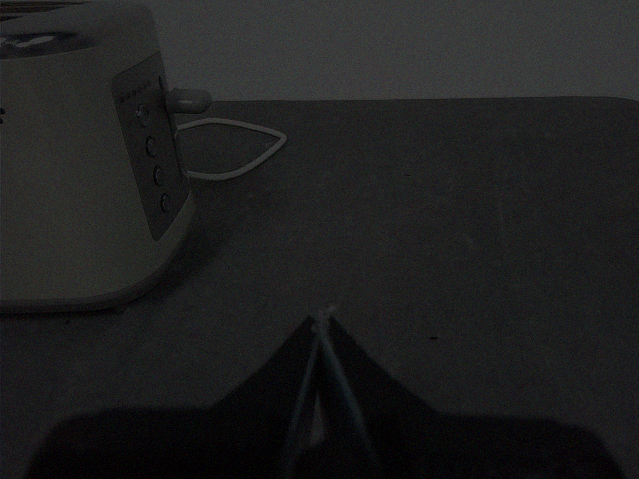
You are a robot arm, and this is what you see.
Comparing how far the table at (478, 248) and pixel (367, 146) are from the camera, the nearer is the table at (478, 248).
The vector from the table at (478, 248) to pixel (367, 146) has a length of 24.4 cm.
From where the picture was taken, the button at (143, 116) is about 28.5 cm away.
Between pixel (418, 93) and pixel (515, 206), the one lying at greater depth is pixel (418, 93).
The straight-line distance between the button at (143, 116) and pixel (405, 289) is 21.2 cm.
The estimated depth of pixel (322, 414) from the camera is 12.5 cm.
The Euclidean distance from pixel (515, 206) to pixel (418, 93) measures 35.8 cm.
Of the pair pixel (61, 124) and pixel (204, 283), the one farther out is pixel (204, 283).
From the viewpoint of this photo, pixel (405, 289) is 32.7 cm away.
